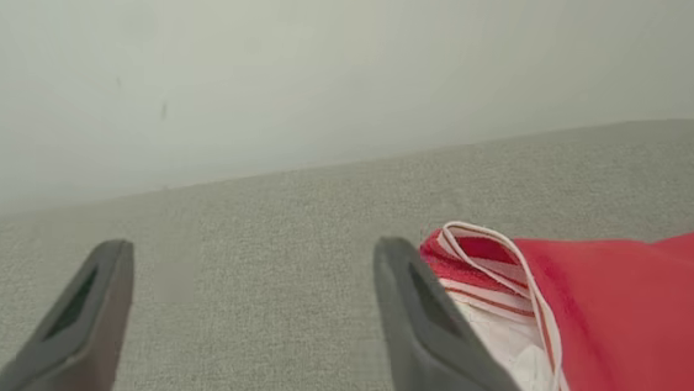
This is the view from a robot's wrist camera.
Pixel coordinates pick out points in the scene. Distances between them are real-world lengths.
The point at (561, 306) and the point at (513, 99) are 32.0 centimeters apart.
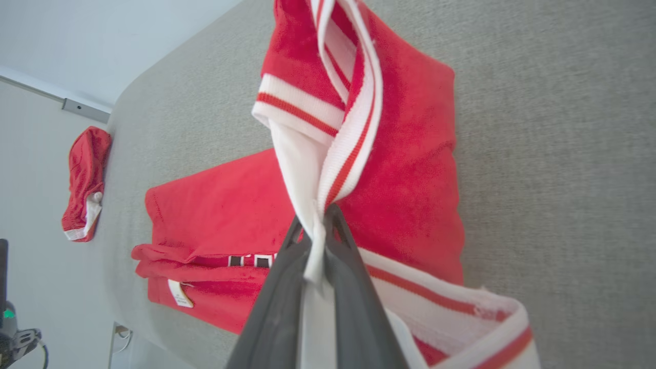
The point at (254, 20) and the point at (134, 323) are 40.7 centimeters apart.
